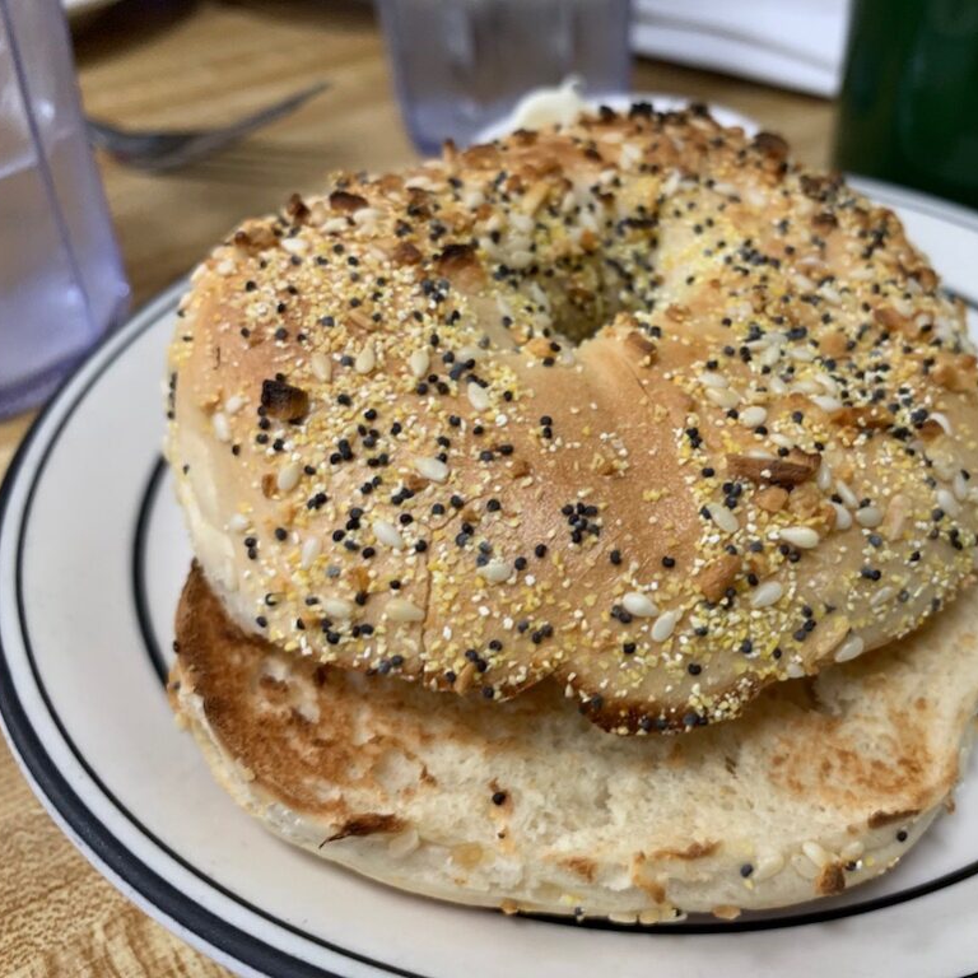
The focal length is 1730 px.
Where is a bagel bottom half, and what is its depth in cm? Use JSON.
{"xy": [595, 783], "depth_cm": 24.7}
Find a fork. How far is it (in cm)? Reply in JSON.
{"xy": [187, 140], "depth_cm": 41.6}
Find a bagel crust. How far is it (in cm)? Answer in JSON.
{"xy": [583, 419], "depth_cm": 25.2}
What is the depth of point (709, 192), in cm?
29.7
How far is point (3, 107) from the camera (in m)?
0.312
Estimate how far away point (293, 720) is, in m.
0.249
